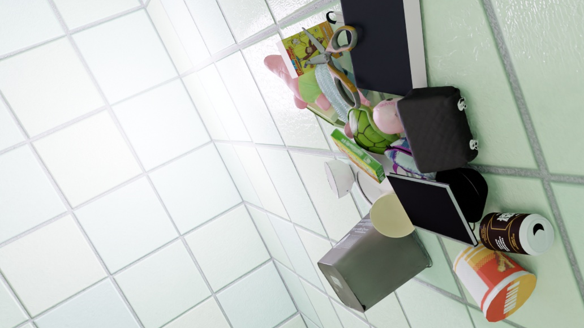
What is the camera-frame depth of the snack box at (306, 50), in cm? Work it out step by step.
Opposite edges: (281, 54), (333, 30)
True size parallel to the image plane ≈ 13.5 cm
Apparent size = √((333 - 281)² + (54 - 30)²) = 57 px
Focal length ≈ 520 px
Depth = focal length · true size / apparent size = 520 · 13.5 / 57 = 123.2 cm
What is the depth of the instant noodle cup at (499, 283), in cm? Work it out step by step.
Opposite edges: (467, 247), (512, 313)
True size parallel to the image plane ≈ 16.1 cm
Apparent size = √((512 - 467)² + (313 - 247)²) = 80 px
Depth = focal length · true size / apparent size = 520 · 16.1 / 80 = 104.7 cm
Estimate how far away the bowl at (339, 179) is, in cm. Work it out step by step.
Opposite edges: (332, 159), (345, 195)
True size parallel to the image plane ≈ 10.9 cm
Apparent size = √((345 - 332)² + (195 - 159)²) = 38 px
Depth = focal length · true size / apparent size = 520 · 10.9 / 38 = 149.2 cm
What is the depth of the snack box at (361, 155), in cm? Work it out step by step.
Opposite edges: (331, 133), (385, 178)
True size parallel to the image plane ≈ 16.2 cm
Apparent size = √((385 - 331)² + (178 - 133)²) = 70 px
Depth = focal length · true size / apparent size = 520 · 16.2 / 70 = 120.3 cm
